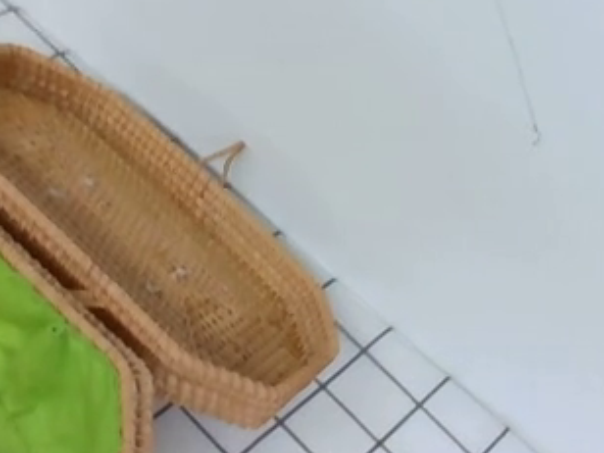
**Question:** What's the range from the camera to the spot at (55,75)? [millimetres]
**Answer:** 719mm

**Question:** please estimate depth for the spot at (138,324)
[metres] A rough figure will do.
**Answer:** 0.60m

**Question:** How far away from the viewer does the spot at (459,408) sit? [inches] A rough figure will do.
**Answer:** 29in

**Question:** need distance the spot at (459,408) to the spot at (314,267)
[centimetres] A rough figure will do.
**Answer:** 13cm

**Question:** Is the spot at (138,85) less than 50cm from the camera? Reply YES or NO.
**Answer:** NO

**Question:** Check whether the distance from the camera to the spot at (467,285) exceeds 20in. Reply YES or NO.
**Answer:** YES

